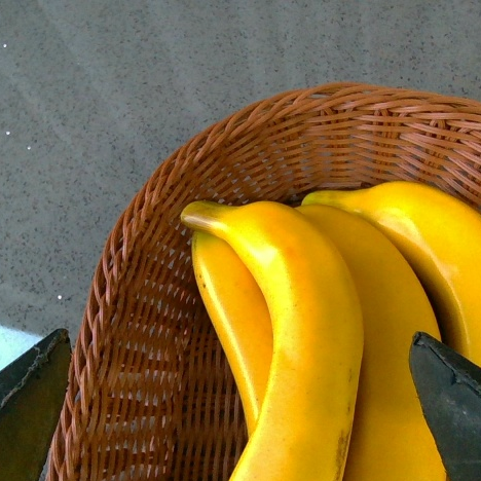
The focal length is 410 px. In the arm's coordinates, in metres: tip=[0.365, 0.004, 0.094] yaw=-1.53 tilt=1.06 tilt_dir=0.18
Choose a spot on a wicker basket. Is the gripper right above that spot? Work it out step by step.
Wicker basket: at (150, 421)
Spot straight below the gripper: (264, 389)
Gap right in the image: about -0.065 m
Gap up in the image: about -0.002 m
Image right, in the arm's axes = (cos(yaw), sin(yaw)) = (cos(-1.53), sin(-1.53)) = (0.041, -0.999)
Image up, in the arm's axes = (-sin(yaw), cos(yaw)) = (0.999, 0.041)
Move = gap right * image right + gap up * image up = -0.065 * (0.041, -0.999) + (-0.002) * (0.999, 0.041) = (-0.005, 0.065) m
New position = tip + move = (0.365, 0.004) + (-0.005, 0.065) = (0.360, 0.069) m
Length of the move = sqrt((-0.005)^2 + 0.065^2) = 0.065 m
Lined up (within 0.02 m)? 0.065 >= 0.02, so no
